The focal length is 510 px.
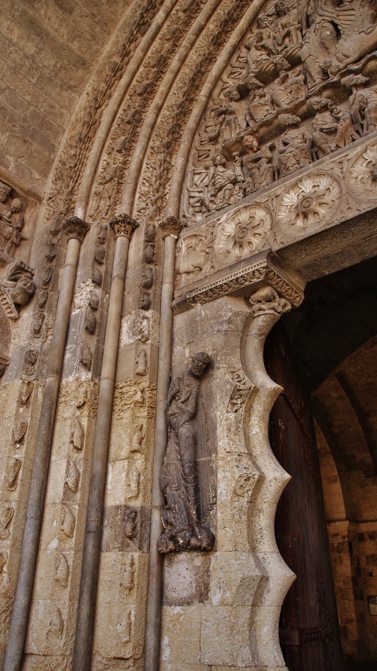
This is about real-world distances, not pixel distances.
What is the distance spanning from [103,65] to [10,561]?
5.85 m

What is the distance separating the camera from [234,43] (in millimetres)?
6398

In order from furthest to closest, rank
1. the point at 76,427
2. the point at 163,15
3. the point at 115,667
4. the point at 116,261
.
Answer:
the point at 163,15
the point at 116,261
the point at 76,427
the point at 115,667

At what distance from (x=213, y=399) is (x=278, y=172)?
2.47 meters

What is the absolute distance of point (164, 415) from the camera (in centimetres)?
449

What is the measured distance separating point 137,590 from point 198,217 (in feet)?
12.1

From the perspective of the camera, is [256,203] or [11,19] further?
[11,19]

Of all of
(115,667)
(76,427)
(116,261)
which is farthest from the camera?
(116,261)

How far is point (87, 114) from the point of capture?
6.47 meters

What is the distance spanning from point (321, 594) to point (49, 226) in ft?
15.7

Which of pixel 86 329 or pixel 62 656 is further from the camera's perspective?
pixel 86 329

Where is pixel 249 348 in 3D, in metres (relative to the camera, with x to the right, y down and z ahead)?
(0.54, 0.12, 4.48)

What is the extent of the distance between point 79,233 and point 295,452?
329cm

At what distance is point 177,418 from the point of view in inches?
170

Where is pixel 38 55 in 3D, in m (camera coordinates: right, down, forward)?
(-1.84, -3.45, 6.30)

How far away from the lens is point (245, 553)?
361 centimetres

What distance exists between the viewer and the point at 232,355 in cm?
438

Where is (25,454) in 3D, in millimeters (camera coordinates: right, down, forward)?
(-1494, 1092, 4691)

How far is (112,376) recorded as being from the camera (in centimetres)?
479

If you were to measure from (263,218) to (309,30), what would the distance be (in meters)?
2.50

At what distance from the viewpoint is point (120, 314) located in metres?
5.15

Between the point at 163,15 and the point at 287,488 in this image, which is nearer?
the point at 287,488

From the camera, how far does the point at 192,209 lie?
572cm
